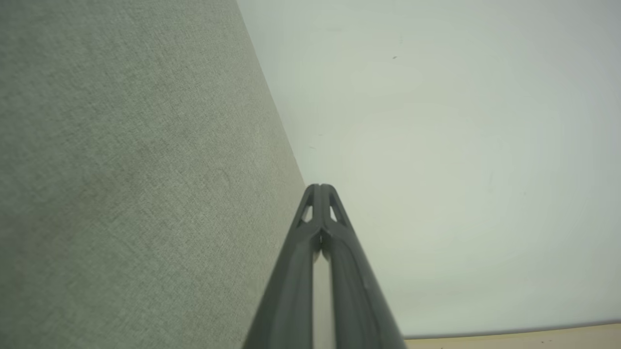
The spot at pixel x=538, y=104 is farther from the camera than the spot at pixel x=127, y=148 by 39.5 centimeters.
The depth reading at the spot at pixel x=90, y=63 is 12.5 centimeters.
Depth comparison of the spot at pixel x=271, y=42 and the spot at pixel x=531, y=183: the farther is the spot at pixel x=531, y=183.
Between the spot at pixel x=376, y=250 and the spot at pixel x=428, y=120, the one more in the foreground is the spot at pixel x=428, y=120.
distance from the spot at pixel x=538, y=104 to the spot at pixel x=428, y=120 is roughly 25.3 centimeters
